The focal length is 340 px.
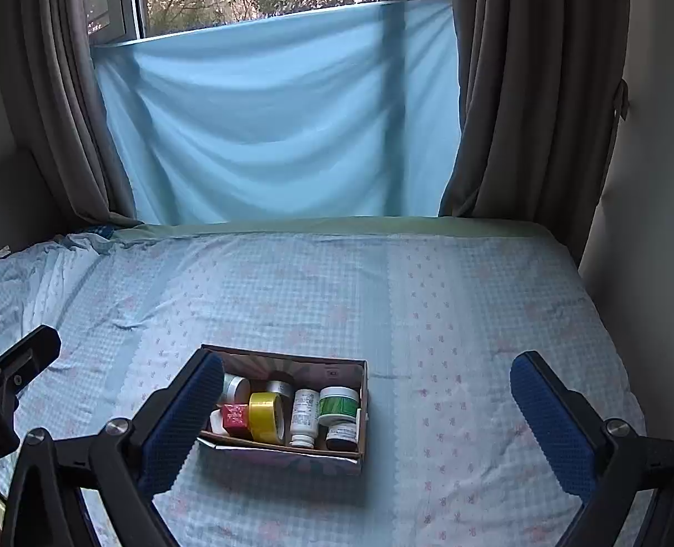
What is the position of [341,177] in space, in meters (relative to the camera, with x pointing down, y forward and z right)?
(-0.334, 1.148, 0.012)

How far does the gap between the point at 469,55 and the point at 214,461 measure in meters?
1.057

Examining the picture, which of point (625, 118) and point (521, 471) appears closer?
point (521, 471)

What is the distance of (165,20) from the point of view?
0.813 meters

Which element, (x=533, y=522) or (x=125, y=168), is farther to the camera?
(x=125, y=168)

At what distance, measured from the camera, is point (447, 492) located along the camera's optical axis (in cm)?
45.0

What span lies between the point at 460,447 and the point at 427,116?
3.041ft

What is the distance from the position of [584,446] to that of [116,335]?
95.5cm

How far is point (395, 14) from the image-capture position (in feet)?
2.473

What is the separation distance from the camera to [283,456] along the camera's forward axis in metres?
0.466

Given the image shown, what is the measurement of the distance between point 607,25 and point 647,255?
611mm

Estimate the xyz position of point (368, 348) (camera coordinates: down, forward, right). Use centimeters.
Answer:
(15.4, 68.0, 6.4)

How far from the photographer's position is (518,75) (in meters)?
0.624

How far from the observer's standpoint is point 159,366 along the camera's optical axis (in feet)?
2.241

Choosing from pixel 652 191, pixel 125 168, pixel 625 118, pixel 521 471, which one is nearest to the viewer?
pixel 521 471

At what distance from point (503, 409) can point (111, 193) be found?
4.791 ft

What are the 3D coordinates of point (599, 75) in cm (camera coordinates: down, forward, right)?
(-51.5, 57.1, 67.8)

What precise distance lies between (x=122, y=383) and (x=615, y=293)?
4.322 ft

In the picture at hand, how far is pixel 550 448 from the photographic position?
78mm

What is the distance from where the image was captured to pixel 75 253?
91.5 cm

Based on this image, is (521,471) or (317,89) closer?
(521,471)

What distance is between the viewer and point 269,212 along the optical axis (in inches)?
50.34

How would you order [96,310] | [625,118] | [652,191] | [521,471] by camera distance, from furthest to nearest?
[96,310] → [625,118] → [652,191] → [521,471]
